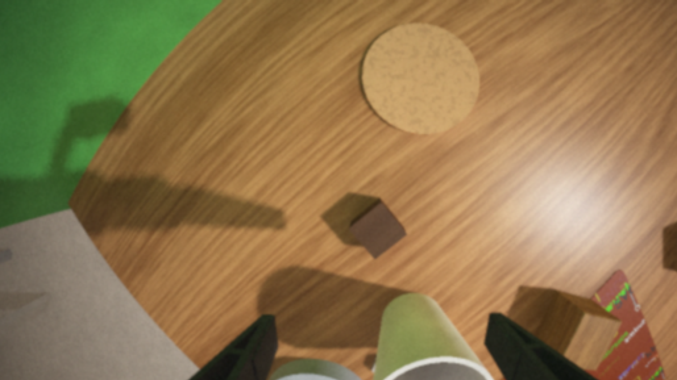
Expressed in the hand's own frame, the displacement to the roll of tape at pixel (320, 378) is 4.4 cm to the left, 11.7 cm down and 11.4 cm forward.
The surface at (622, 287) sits 29.6 cm from the gripper's fingertips.
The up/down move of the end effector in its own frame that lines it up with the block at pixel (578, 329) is 6.2 cm down.
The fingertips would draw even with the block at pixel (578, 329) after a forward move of 8.0 cm.
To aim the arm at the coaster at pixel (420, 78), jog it 3.7 cm to the right and 12.4 cm up.
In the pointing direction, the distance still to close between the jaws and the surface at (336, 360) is 13.7 cm.
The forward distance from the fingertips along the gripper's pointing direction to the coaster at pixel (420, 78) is 13.8 cm.
